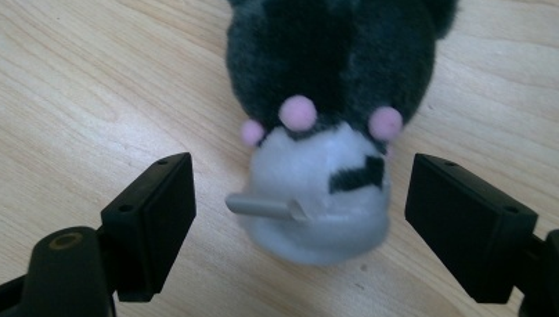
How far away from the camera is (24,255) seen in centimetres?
14.7

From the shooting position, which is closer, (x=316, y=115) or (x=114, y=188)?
(x=316, y=115)

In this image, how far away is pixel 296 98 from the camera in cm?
7.4

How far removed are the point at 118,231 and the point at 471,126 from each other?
0.139 m

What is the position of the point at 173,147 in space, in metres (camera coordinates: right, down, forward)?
(-0.049, -0.005, 0.139)

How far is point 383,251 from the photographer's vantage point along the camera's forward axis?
138mm

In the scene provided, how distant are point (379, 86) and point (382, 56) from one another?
1.1 centimetres

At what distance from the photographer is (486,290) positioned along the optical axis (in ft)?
0.224

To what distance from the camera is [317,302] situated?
0.141 m

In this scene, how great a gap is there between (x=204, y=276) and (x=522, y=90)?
0.540 feet

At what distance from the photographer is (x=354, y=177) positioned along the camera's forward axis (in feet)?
0.262

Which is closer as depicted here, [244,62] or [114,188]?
[244,62]

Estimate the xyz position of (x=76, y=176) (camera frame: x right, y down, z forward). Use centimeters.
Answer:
(-9.7, 0.9, 14.2)

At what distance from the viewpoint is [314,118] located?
74mm

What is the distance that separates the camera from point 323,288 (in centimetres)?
14.1

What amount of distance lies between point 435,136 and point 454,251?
69mm

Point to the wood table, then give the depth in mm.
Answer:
(67, 83), 139 mm

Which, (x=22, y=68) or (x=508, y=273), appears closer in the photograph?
(x=508, y=273)
